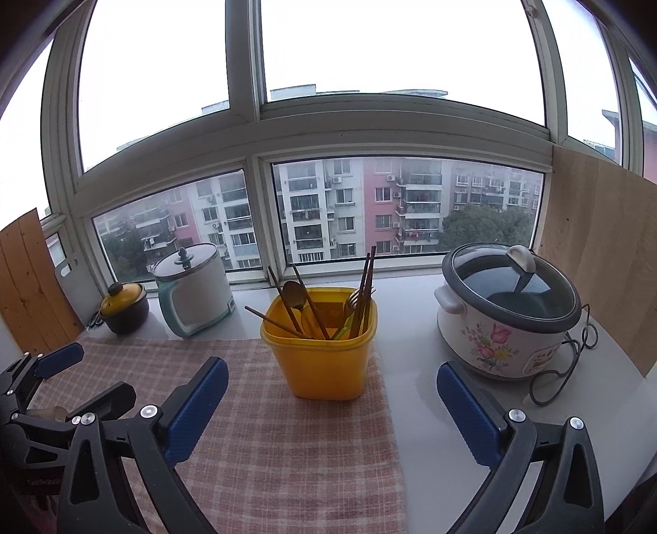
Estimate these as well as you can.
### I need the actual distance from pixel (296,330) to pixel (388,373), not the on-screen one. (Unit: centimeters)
approximately 17 cm

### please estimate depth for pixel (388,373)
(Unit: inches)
approximately 16 in

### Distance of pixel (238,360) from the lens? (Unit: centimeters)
approximately 44 cm

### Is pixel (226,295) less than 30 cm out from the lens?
no

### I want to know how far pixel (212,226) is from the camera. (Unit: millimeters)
approximately 638 mm

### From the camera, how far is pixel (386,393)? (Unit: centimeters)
approximately 36 cm

